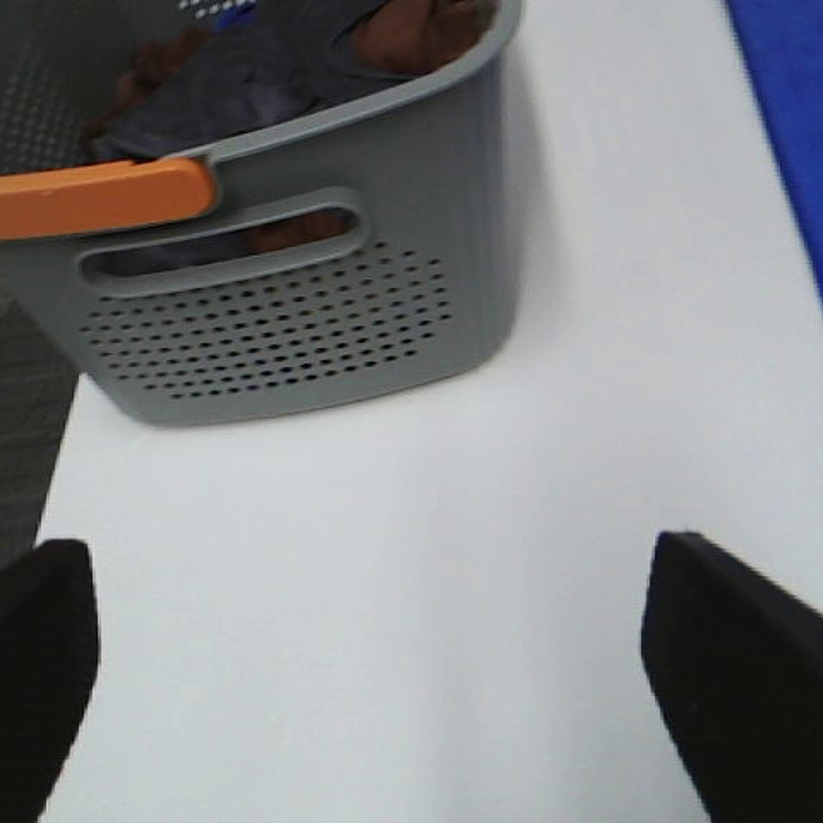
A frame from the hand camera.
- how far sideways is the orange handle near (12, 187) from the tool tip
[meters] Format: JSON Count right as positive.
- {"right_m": -0.126}
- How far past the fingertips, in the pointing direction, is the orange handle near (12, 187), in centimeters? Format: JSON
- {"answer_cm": 21.3}
